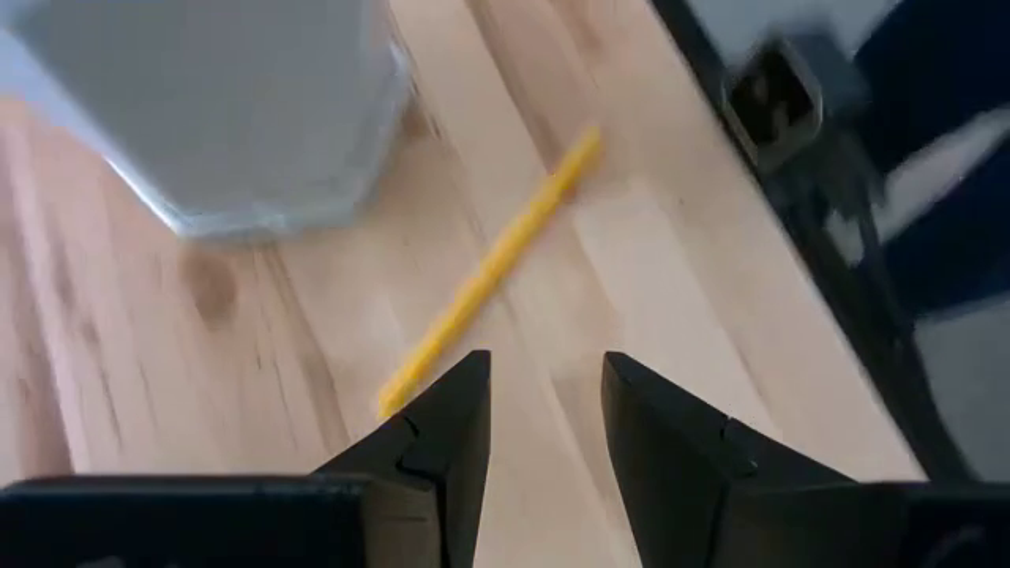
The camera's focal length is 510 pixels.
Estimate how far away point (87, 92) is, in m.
0.108
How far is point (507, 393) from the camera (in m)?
0.214
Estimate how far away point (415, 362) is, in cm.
21.2
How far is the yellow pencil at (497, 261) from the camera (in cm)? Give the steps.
True size ≈ 16.6 cm
Edges: (380, 415), (599, 130)
Size in the image = √((599 - 380)² + (415 - 130)²) = 359 px
Depth = focal length × true size / size in the image = 510 × 16.6 / 359 = 23.6 cm
